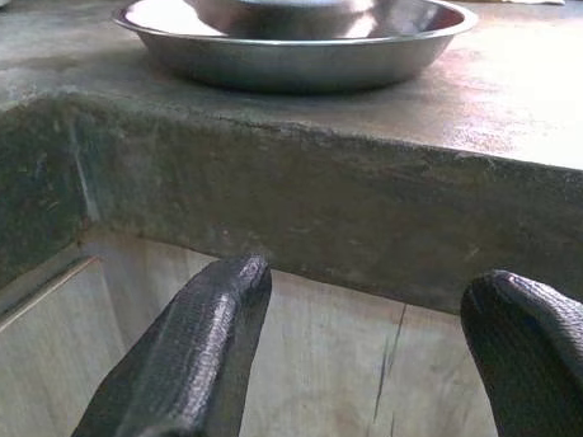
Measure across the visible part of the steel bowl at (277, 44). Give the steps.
True size ≈ 14.3 cm
Edges: (145, 44), (447, 45)
Size in the image = √((447 − 145)² + (45 − 44)²) = 302 px
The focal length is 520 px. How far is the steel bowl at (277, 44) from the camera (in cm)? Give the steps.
Distance from the camera = focal length × true size ÷ size in the image = 520 × 14.3 ÷ 302 = 24.6 cm
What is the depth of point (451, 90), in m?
0.255
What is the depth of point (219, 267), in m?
0.089
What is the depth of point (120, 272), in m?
0.288
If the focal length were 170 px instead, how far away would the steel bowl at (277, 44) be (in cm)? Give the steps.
Distance from the camera = focal length × true size ÷ size in the image = 170 × 14.3 ÷ 302 = 8.0 cm
